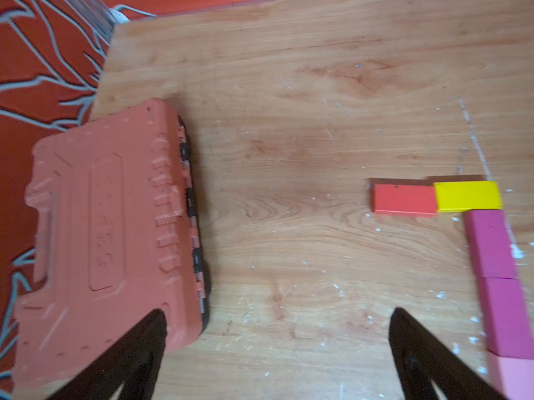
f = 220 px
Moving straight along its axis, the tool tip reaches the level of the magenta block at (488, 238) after 4.4 inches.
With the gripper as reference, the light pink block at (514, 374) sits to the right.
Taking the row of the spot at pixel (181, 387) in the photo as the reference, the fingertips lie above it.
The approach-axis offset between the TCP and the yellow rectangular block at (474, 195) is 5.5 inches.
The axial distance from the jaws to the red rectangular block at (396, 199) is 5.8 inches.
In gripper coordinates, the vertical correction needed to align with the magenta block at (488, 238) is 1.8 inches down.
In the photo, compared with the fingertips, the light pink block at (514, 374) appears lower.
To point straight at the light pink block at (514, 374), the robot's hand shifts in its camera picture down.
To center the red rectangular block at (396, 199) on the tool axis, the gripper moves 5.0 inches right and 1.0 inches down.
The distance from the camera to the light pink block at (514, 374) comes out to 7.5 inches.
